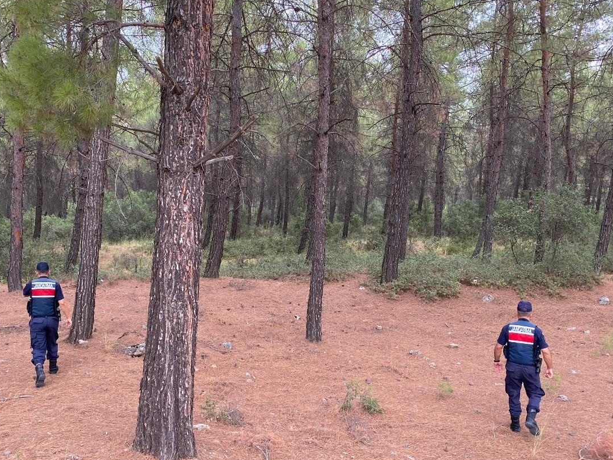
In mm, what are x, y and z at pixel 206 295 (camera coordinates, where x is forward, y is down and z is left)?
(11195, 1684, 2518)

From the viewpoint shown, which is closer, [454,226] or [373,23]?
[373,23]

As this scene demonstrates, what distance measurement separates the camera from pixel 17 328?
8.20m

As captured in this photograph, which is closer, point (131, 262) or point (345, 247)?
point (131, 262)

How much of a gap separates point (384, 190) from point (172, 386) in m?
32.4

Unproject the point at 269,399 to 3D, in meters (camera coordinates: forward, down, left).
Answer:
(5.79, 2.25, 0.49)

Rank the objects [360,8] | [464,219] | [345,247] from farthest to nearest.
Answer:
[464,219] → [345,247] → [360,8]

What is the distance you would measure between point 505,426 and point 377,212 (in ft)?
106

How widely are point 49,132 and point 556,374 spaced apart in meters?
7.34

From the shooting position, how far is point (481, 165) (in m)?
23.2

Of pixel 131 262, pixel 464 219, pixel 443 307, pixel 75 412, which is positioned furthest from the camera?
pixel 464 219

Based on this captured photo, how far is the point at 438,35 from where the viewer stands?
10.6 meters

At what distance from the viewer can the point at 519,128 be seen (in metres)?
22.7

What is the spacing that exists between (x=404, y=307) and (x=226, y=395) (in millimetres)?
6272

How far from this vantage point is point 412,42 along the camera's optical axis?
10.5 metres

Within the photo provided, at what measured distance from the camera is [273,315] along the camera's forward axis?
9953 millimetres

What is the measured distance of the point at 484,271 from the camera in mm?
12479

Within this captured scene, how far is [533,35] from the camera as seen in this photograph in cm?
1132

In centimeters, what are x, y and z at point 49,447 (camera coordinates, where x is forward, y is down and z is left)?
(393, 197, 233)

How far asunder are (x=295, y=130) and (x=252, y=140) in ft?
4.67

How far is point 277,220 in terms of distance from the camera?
112 ft

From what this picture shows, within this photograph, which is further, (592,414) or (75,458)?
(592,414)

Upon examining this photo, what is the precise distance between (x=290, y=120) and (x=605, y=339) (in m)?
7.93
